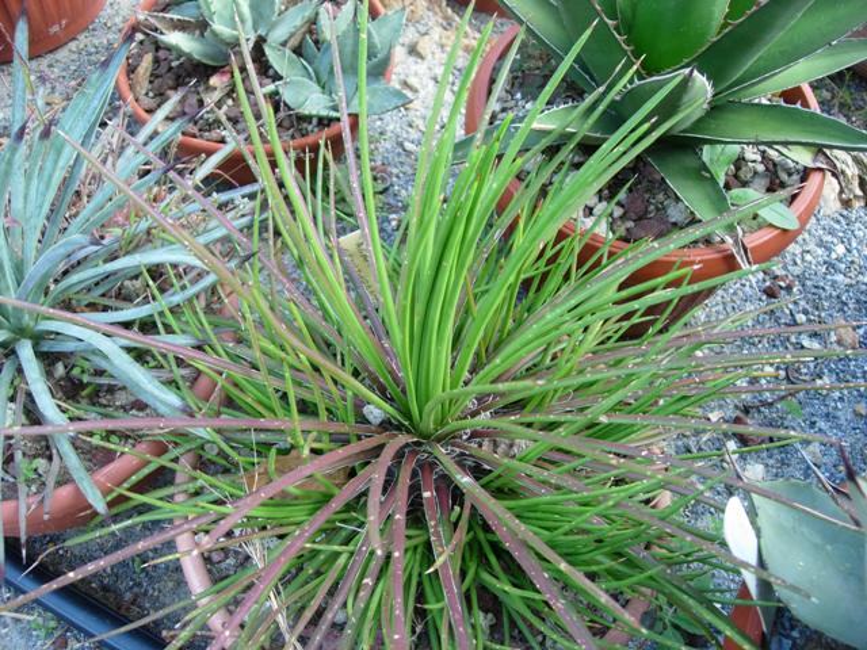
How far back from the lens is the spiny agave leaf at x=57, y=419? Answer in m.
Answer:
Approx. 1.00 m.
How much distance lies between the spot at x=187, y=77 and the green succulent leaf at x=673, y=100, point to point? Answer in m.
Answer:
Approx. 0.56 m.
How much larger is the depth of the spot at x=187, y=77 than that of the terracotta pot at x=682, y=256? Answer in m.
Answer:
Approx. 0.23 m.
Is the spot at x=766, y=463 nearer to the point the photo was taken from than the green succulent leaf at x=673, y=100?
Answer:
No.
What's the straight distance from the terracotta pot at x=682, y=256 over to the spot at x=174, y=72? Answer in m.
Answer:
Approx. 0.60 m.
